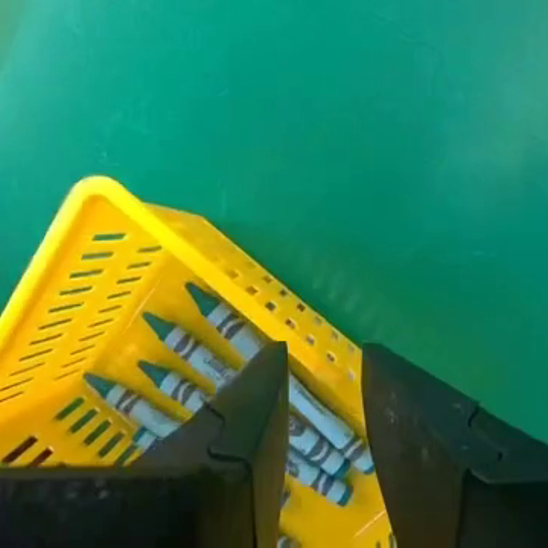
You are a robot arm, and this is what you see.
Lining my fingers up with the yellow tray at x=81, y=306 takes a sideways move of 0.07 m to the left.
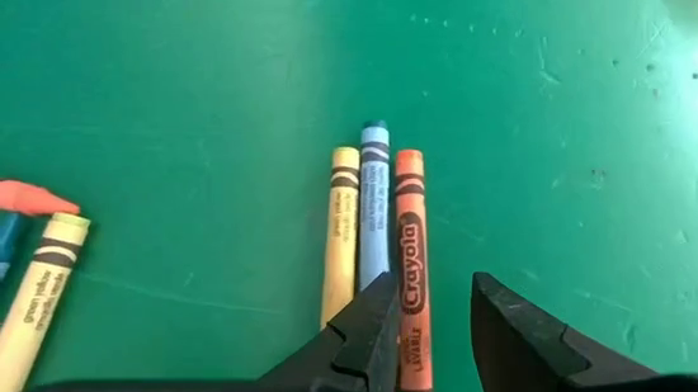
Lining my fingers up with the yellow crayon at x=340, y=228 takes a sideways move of 0.03 m to the left.
